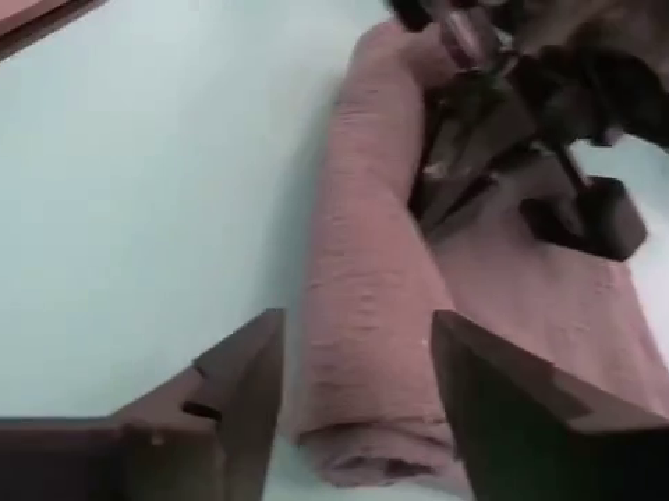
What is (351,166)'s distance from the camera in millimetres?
209

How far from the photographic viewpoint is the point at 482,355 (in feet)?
0.260

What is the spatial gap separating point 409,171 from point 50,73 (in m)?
0.183

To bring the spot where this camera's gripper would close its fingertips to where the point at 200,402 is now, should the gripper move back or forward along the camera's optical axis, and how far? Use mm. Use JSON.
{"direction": "back", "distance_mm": 49}

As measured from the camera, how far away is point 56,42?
22.4 centimetres

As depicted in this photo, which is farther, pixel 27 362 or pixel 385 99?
pixel 385 99

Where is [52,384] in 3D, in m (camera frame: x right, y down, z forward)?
(-0.095, 0.045, 0.145)

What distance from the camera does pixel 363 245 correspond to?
0.586ft

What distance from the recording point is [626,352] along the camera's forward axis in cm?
30.1

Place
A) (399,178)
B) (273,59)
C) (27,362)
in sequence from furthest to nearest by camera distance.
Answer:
(273,59)
(399,178)
(27,362)

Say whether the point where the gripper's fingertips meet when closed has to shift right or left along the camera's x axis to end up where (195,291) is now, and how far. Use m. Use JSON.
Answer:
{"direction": "left", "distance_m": 0.065}

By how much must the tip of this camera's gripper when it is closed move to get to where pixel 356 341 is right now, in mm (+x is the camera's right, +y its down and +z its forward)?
(2, 12, 44)

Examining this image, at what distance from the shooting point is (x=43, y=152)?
18.9 centimetres

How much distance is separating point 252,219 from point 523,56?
0.503 ft

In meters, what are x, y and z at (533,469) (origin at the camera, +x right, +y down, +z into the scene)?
(0.029, 0.032, 0.066)

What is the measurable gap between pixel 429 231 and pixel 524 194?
0.055 metres

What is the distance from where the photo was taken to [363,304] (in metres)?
0.163

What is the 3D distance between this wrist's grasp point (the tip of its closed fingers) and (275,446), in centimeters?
8.8

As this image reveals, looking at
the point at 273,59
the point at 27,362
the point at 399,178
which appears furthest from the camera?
the point at 273,59

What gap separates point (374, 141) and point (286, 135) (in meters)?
0.073

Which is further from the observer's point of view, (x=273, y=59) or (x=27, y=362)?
(x=273, y=59)

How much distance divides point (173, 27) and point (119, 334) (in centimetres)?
20.6

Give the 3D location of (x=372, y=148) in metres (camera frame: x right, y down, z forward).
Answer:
(0.018, -0.049, 0.217)

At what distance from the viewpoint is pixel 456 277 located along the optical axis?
0.865 feet

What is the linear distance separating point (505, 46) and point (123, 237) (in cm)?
20.7

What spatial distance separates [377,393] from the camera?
14.3 cm
